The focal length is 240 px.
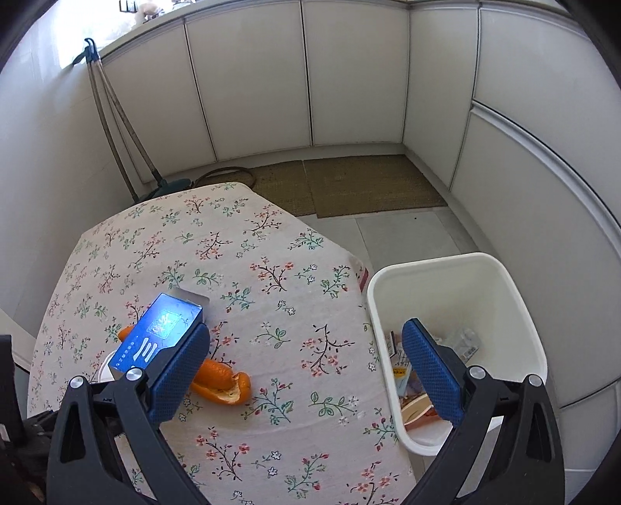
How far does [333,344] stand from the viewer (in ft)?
0.744

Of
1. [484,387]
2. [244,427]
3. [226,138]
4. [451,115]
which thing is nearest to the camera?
[484,387]

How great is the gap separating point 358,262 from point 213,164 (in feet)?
2.769

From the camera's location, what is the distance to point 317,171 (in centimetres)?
92.3

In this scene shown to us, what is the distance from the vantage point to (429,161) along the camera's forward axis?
0.749 metres

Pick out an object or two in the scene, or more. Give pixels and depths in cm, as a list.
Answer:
- white bin [462, 268]: 28.6 cm
- blue carton [159, 334]: 18.3 cm

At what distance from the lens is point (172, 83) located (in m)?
0.599

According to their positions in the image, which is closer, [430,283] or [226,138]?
[430,283]

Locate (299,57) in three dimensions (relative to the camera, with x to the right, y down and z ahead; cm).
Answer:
(-2.1, -69.2, 61.7)

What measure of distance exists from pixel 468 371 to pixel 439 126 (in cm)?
82.5

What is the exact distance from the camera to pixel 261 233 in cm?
34.9

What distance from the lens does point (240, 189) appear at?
1.364ft

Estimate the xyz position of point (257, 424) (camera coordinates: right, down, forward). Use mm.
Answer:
(-44, 155, 179)

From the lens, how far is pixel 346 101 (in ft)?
2.508

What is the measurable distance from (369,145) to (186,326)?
998 mm

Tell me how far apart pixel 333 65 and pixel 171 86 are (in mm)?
594

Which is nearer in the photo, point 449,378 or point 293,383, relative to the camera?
point 449,378

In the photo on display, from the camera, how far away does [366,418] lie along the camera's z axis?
17.4cm
